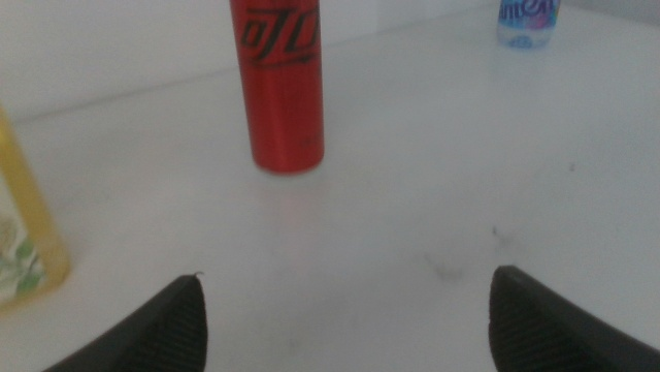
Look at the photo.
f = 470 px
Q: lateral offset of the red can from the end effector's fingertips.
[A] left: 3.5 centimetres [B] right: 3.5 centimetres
[A]

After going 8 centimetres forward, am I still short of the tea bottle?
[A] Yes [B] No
[A]

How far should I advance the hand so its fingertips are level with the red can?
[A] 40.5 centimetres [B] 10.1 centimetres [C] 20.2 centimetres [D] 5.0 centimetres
[C]

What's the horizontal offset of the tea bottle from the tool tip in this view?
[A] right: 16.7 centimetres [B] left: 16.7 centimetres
[B]

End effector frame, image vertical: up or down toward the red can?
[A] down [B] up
[B]

